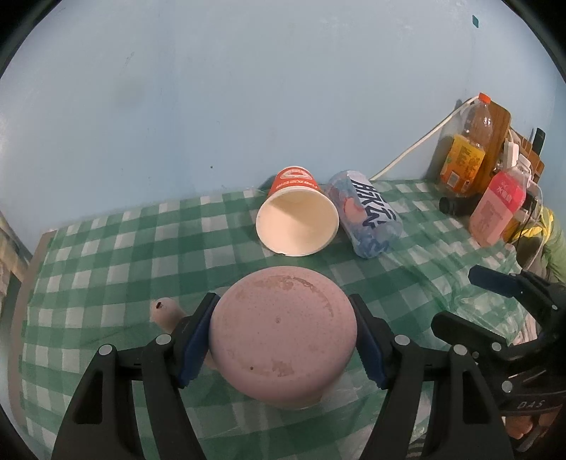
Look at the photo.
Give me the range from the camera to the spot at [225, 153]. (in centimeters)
29.6
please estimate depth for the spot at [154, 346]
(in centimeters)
6.7
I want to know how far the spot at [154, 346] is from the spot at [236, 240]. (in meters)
0.209
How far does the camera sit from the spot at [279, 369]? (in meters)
0.072
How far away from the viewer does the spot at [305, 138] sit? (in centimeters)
31.1
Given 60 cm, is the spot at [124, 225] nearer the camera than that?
yes
